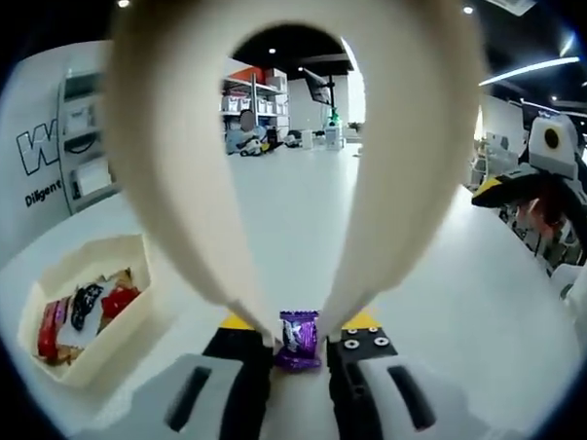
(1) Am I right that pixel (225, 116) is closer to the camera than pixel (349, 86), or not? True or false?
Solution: True
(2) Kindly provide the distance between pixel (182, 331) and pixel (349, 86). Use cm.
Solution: 558
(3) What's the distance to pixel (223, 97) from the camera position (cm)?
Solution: 237
